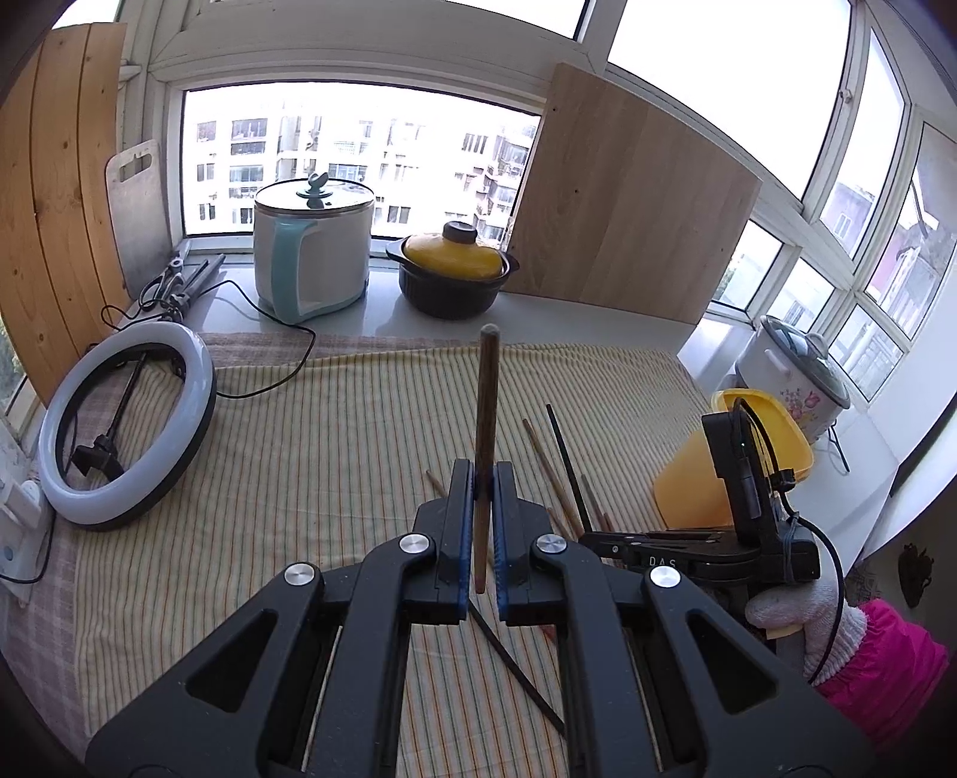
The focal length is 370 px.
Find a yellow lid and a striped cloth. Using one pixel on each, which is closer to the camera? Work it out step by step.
Yellow lid: pixel (453, 255), depth ~ 47.4 cm
Striped cloth: pixel (314, 468), depth ~ 29.5 cm
Compare the depths: 29.5 < 47.4
Closer: striped cloth
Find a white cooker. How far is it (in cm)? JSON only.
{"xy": [310, 228], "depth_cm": 35.1}
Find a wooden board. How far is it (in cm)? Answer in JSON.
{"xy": [633, 212], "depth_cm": 57.5}
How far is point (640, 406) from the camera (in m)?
0.48
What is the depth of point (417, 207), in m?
0.60
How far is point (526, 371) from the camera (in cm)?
47.2
